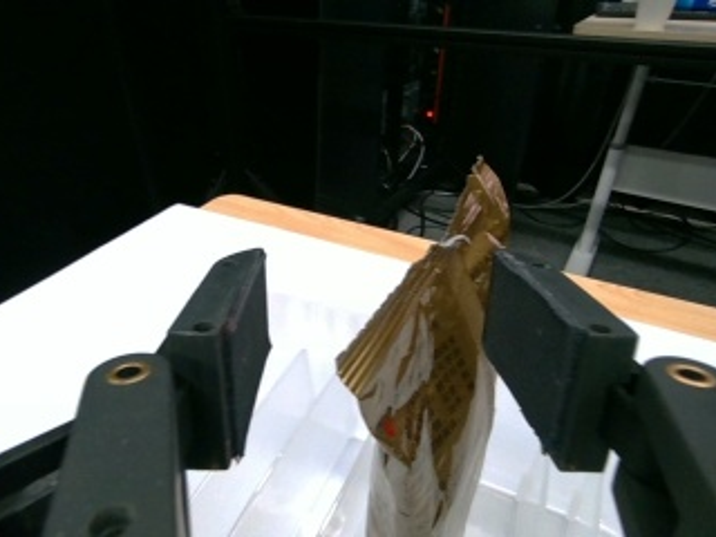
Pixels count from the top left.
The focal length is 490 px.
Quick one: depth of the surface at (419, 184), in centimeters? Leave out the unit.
193.1
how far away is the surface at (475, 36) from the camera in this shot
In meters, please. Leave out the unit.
1.005
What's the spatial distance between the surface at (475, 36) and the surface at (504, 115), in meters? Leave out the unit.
0.661
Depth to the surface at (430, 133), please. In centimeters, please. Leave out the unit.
195.6
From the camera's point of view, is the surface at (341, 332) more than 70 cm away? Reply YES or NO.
NO.
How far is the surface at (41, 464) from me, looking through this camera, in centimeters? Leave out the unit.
6.5
